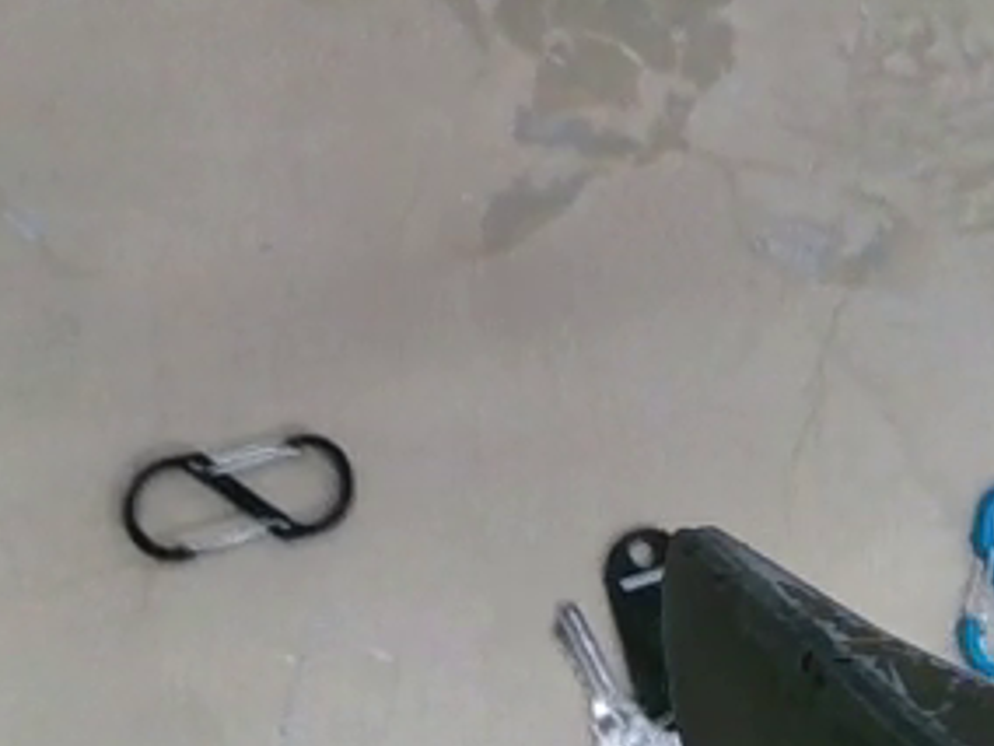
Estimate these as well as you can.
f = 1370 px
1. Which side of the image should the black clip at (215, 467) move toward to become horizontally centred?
right
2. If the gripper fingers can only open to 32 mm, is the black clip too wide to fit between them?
Nope
